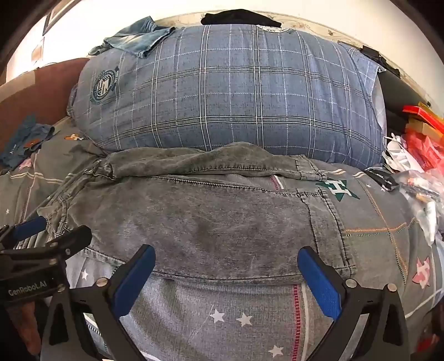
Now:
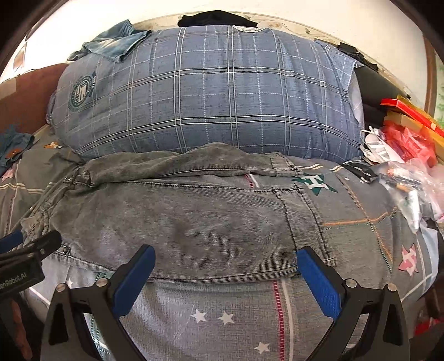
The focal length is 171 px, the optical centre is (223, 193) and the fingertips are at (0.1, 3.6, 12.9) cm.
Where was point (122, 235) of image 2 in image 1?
[144, 230]
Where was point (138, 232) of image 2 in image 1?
[161, 228]
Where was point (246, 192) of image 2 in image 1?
[272, 193]
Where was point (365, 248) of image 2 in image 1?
[382, 257]
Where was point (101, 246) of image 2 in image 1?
[121, 240]
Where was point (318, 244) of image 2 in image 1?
[339, 250]
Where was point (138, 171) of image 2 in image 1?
[162, 166]
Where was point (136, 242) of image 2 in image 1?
[157, 238]
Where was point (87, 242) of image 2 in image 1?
[106, 234]
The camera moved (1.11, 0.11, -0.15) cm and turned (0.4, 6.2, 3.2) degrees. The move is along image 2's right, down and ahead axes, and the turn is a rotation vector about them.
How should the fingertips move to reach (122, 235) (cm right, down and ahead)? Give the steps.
Match in image 1: (144, 230)
Lens distortion: too large to triangulate
Depth by eye ~ 20.6 cm
Right of the camera ~ -14.3 cm
Down from the camera ~ 5.9 cm
Offset = (right, down, depth) - fingertips = (-14.3, 5.9, 20.6) - (0.1, 3.6, 12.9) = (-14.4, 2.3, 7.7) cm
If I closed now, would that point be between the fingertips? no
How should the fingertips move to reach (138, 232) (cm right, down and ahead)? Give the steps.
Match in image 1: (161, 228)
Lens distortion: too large to triangulate
Depth by eye ~ 21.3 cm
Right of the camera ~ -11.8 cm
Down from the camera ~ 5.5 cm
Offset = (right, down, depth) - fingertips = (-11.8, 5.5, 21.3) - (0.1, 3.6, 12.9) = (-11.9, 1.9, 8.4) cm
If I closed now, would that point be between the fingertips? no
